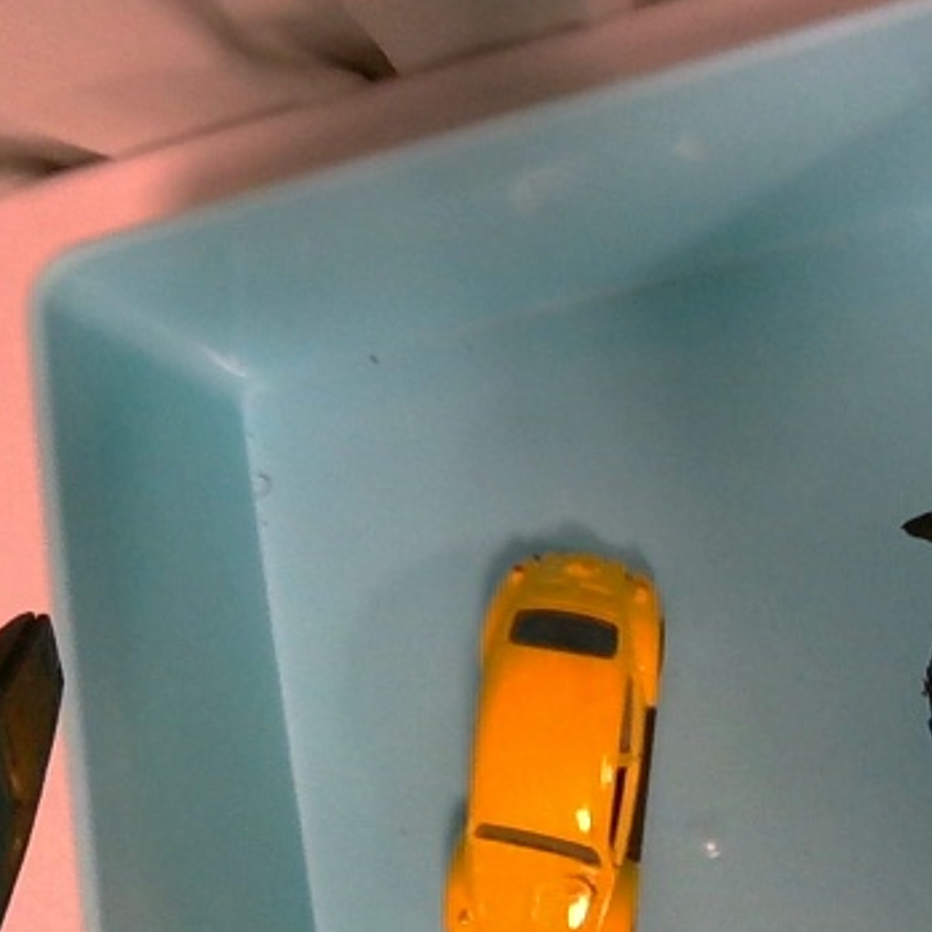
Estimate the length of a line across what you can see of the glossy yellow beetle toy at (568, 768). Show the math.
True size ≈ 4.0 cm
Opposite edges: (473, 755), (647, 780)
Size in the image = √((647 − 473)² + (780 − 755)²) = 176 px
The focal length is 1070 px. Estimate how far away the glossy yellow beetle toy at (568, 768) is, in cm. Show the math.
Distance = focal length × true size / size in the image = 1070 × 4.0 / 176 = 24.3 cm
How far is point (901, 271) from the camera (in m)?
0.282
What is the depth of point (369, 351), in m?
0.313
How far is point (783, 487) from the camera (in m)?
0.279
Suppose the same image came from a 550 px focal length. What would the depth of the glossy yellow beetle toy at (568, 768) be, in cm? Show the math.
Distance = focal length × true size / size in the image = 550 × 4.0 / 176 = 12.5 cm
